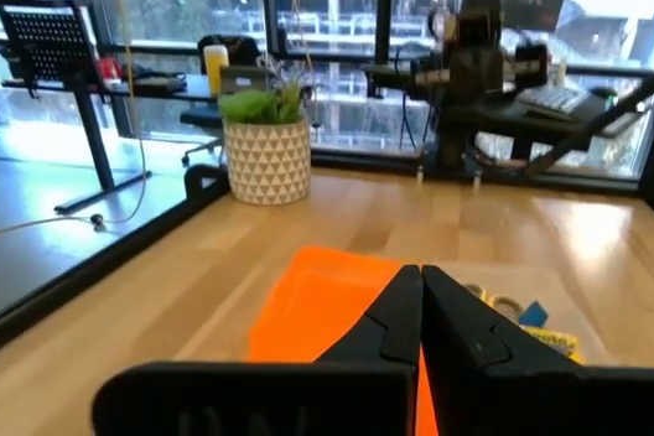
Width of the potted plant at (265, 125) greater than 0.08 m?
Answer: yes
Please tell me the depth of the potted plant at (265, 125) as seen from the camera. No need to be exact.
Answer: 0.58 m
